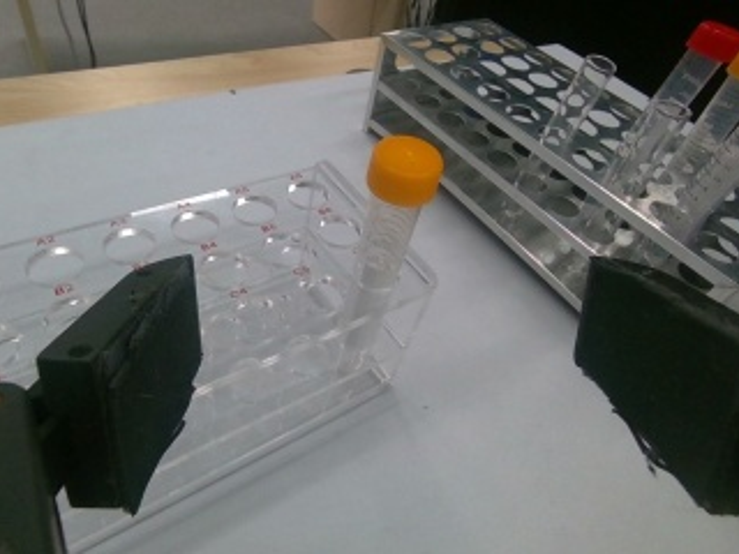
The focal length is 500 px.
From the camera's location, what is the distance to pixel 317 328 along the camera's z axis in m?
0.17

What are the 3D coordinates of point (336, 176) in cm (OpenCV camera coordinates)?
(-1.5, -4.3, 21.3)

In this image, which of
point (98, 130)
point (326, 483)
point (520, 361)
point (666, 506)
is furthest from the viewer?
point (98, 130)

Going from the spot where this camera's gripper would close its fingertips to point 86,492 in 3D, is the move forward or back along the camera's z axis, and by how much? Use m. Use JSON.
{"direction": "back", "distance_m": 0.047}

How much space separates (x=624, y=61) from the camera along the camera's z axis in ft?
3.60

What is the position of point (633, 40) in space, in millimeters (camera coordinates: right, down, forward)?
(545, -490, 1067)

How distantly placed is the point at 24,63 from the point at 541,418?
2.03m

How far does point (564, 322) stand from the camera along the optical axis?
0.934 feet

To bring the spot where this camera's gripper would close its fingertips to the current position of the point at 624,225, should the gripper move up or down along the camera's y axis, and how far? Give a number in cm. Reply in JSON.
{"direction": "up", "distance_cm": 2.7}

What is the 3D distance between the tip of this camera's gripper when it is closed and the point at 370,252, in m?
0.05

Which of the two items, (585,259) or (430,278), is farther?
(585,259)

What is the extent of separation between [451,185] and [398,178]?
19.2 centimetres

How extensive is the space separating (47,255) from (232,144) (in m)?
0.20

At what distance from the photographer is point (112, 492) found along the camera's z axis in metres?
0.06

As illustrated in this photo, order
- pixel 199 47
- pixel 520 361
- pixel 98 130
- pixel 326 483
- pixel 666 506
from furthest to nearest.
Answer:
1. pixel 199 47
2. pixel 98 130
3. pixel 520 361
4. pixel 666 506
5. pixel 326 483

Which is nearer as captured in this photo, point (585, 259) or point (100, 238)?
point (100, 238)

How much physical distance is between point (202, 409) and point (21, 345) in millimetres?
58

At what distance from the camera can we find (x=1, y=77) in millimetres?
1548

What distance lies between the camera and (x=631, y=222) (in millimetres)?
240

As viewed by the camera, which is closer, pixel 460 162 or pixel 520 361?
pixel 520 361

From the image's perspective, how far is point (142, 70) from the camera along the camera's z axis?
1.366 ft

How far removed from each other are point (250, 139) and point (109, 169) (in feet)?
0.31

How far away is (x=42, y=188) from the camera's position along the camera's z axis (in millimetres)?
274

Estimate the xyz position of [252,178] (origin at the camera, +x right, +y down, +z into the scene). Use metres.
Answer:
(-0.075, -0.063, 0.317)

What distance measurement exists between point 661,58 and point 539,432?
42.12 inches

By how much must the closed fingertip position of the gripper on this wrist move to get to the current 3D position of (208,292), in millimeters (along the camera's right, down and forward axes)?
(-55, 3, 50)

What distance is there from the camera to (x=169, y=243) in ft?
0.57
